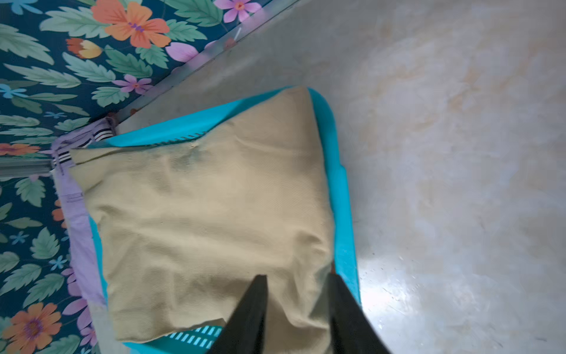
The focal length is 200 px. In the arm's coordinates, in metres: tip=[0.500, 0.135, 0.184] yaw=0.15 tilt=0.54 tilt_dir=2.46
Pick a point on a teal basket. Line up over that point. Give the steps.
Teal basket: at (185, 128)
Spot straight below the gripper: (316, 241)
Error right in the image ≈ -0.136 m
Error up in the image ≈ 0.085 m
Image right, in the arm's axes = (cos(yaw), sin(yaw)) = (cos(0.15), sin(0.15)) = (0.989, 0.149)
Image up, in the arm's axes = (-sin(yaw), cos(yaw)) = (-0.149, 0.989)
Move = error right × image right + error up × image up = -0.136 × (0.989, 0.149) + 0.085 × (-0.149, 0.989) = (-0.147, 0.064) m
Target = tip + move = (0.500, 0.135) + (-0.147, 0.064) = (0.353, 0.199) m
Length of the move = √((-0.147)² + 0.064²) = 0.160 m
Lined up before the move (within 0.02 m)? 0.160 ≥ 0.02, so no
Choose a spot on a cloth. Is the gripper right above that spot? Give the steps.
Cloth: at (209, 211)
Spot straight below the gripper: (316, 241)
Error right in the image ≈ -0.113 m
Error up in the image ≈ 0.007 m
Image right, in the arm's axes = (cos(yaw), sin(yaw)) = (cos(0.15), sin(0.15)) = (0.989, 0.149)
Image up, in the arm's axes = (-sin(yaw), cos(yaw)) = (-0.149, 0.989)
Move = error right × image right + error up × image up = -0.113 × (0.989, 0.149) + 0.007 × (-0.149, 0.989) = (-0.113, -0.010) m
Target = tip + move = (0.500, 0.135) + (-0.113, -0.010) = (0.387, 0.125) m
Length of the move = √((-0.113)² + (-0.010)²) = 0.113 m
Lined up (within 0.02 m)? 0.113 ≥ 0.02, so no
